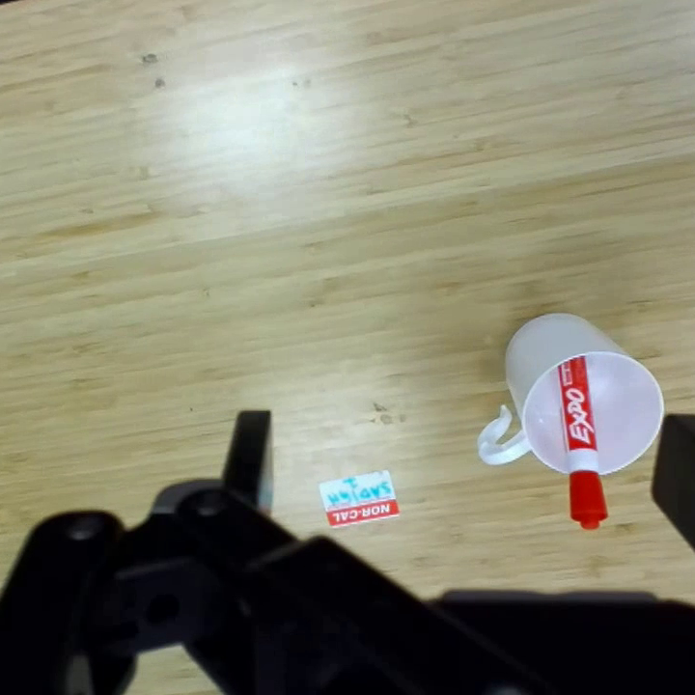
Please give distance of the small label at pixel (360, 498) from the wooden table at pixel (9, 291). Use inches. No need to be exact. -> approx 11 inches
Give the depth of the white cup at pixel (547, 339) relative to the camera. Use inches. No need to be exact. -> The depth is 16 inches.
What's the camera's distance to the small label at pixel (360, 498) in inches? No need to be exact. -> Depth: 20 inches.
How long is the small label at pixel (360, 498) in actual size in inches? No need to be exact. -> I'd say 2 inches.
